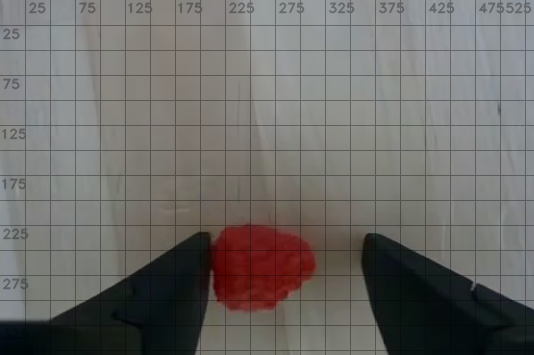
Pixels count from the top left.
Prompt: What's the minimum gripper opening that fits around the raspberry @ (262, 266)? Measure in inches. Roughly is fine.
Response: ~1in.

